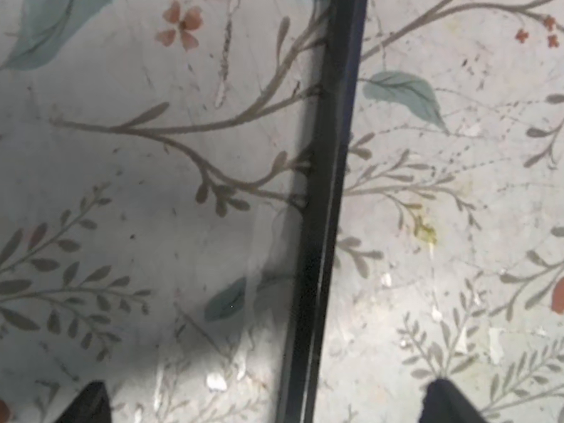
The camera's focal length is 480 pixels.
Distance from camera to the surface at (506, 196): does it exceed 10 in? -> no
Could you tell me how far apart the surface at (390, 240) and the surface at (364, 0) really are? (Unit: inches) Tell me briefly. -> The surface at (390, 240) and the surface at (364, 0) sit about 2.4 in from each other.
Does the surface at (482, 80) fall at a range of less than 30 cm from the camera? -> yes
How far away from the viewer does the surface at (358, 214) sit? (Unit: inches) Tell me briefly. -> From the viewpoint of this photo, the surface at (358, 214) is 5.1 in away.
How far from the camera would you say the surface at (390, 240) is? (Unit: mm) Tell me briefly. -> The surface at (390, 240) sits 135 mm from the camera.
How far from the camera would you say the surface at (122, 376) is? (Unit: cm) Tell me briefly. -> The surface at (122, 376) lies at roughly 12.2 cm from the camera.
